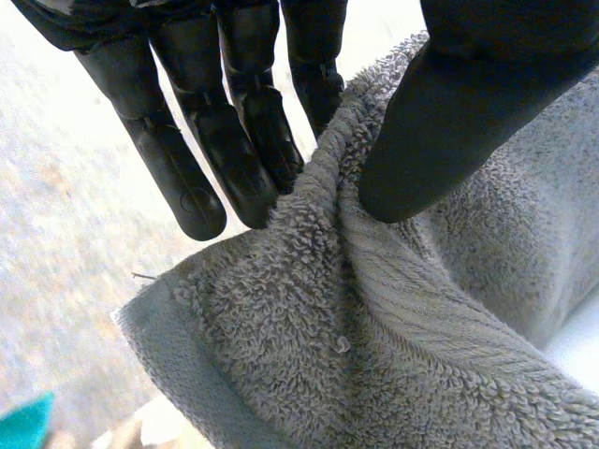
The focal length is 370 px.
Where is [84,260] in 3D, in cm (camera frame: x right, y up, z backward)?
(-35.3, -5.4, -59.7)

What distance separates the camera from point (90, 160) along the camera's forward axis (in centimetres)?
59.4

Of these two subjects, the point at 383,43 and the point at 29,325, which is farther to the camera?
the point at 383,43

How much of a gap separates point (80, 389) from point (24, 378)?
0.265ft

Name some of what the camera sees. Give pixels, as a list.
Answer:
- towel [374, 327]

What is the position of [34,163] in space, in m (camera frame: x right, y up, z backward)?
(-0.413, 0.100, -0.564)

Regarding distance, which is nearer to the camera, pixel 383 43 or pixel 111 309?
pixel 111 309

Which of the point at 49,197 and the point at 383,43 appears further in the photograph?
the point at 383,43

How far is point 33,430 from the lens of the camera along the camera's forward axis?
1.321 ft

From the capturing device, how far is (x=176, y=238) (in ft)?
2.14

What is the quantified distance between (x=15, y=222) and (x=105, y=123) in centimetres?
20.5

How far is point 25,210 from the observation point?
562mm

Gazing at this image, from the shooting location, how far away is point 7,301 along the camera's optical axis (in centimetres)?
55.9

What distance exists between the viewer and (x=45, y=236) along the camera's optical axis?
574 mm

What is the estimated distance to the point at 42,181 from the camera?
1.868ft

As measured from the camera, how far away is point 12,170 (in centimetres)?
55.4

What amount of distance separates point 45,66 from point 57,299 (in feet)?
1.20

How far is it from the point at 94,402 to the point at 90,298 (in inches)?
6.93
